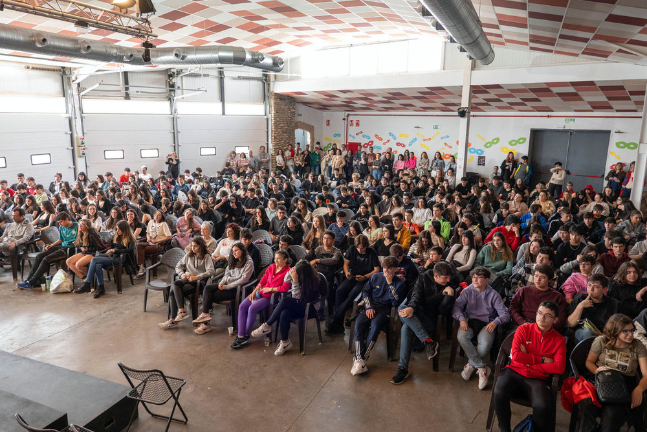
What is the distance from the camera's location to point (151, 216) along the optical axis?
813cm

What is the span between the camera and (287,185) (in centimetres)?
999

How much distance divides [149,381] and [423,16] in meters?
5.77

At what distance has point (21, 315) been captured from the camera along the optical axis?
562cm

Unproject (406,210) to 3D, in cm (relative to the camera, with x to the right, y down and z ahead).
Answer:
(137, -10, 732)

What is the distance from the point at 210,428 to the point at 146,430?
0.51 meters

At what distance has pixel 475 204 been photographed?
8.50 m

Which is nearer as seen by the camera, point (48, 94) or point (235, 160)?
point (48, 94)

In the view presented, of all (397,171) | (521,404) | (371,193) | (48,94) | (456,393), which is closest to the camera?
(521,404)

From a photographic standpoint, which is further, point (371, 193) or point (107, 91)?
point (107, 91)

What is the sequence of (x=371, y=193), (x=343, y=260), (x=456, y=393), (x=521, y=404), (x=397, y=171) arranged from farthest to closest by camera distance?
1. (x=397, y=171)
2. (x=371, y=193)
3. (x=343, y=260)
4. (x=456, y=393)
5. (x=521, y=404)

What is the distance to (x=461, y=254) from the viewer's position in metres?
5.52

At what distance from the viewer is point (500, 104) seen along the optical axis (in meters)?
12.1

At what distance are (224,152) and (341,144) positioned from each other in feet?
14.4

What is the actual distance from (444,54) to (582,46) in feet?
15.2

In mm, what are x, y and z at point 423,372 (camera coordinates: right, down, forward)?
(986, 1538, 4367)

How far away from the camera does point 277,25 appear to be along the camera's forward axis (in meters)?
10.3

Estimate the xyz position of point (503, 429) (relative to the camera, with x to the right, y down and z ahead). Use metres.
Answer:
(1.37, 1.63, 3.38)

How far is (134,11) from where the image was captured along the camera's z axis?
697 centimetres

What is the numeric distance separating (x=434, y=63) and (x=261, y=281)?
8.72 m

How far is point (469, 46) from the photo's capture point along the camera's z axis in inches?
242

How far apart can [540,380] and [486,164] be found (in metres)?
11.2

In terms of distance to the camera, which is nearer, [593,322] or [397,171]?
[593,322]
